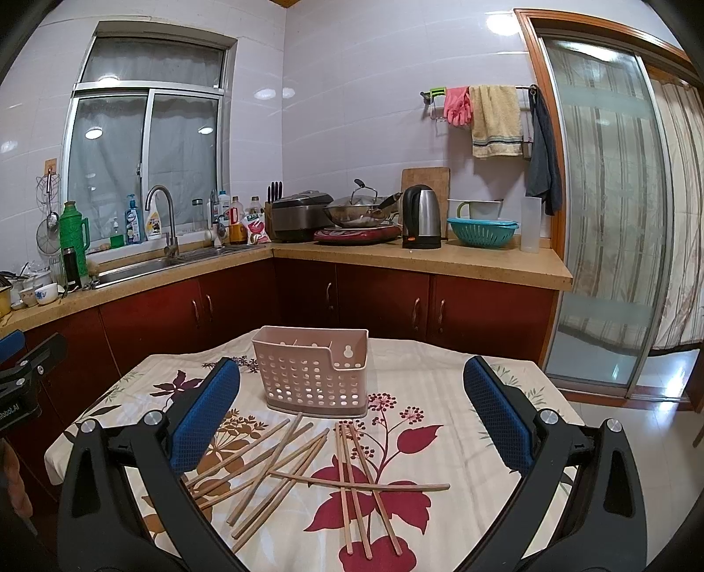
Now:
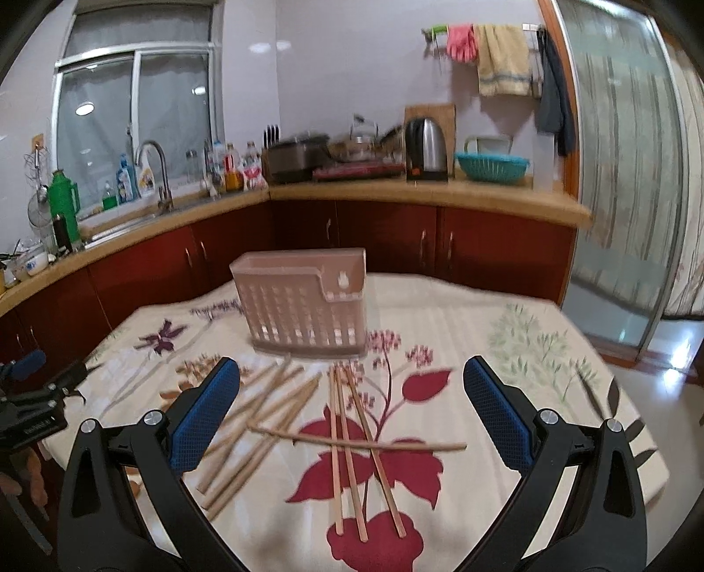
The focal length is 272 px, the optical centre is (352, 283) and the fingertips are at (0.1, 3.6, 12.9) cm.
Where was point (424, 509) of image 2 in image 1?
[416, 535]
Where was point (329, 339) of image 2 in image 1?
[335, 401]
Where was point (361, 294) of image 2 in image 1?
[363, 365]
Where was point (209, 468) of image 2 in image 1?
[236, 505]
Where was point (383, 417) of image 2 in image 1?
[381, 465]
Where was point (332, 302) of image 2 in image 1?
[339, 371]
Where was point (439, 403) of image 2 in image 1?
[428, 453]
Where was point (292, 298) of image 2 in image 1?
[304, 367]
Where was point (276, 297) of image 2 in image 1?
[290, 366]
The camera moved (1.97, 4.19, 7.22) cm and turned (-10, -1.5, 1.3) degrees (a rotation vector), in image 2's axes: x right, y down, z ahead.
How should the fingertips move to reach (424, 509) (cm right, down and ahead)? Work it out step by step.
Same point in image 1: (416, 535)
Lens distortion: too large to triangulate
Depth: about 17.9 cm
Right of the camera: about 6.7 cm
Down from the camera: about 21.0 cm
From the fingertips = (right, down, depth) - fingertips = (6.7, 21.0, 17.9) - (0.1, 3.6, 12.9) = (6.6, 17.4, 5.0) cm
Between the fingers? no
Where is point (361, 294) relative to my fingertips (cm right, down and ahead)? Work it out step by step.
Same point in image 1: (363, 365)
Lens distortion: too large to triangulate
Depth: about 34.9 cm
Right of the camera = (x - centre x) * depth / focal length = (361 - 352) * 34.9 / 272 = 1.2 cm
Down from the camera = (y - centre y) * depth / focal length = (294 - 283) * 34.9 / 272 = 1.4 cm
From the fingertips = (right, down, depth) - fingertips = (1.2, 1.4, 34.9) - (0.1, 3.6, 12.9) = (1.1, -2.2, 22.0) cm
Between the fingers? no
